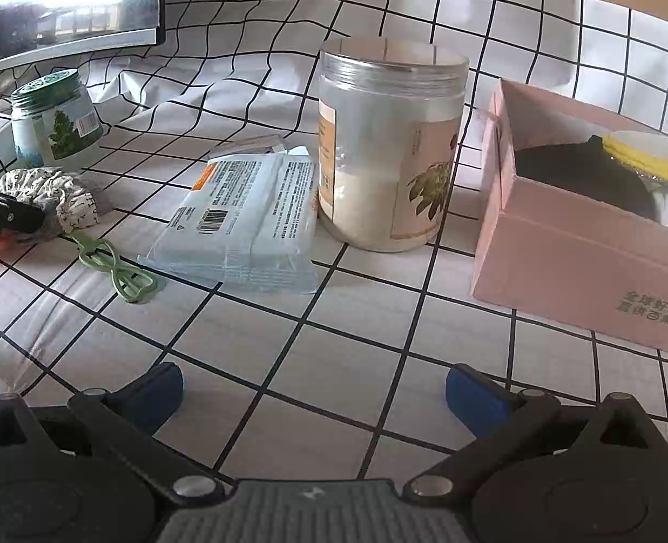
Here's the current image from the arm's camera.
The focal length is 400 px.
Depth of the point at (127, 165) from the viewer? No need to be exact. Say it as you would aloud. twelve inches
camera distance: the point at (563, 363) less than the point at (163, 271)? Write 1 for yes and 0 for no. 1
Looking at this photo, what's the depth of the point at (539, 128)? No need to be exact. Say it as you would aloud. twelve inches
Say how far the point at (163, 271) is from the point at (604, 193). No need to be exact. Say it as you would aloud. ten inches
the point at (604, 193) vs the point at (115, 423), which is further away the point at (604, 193)
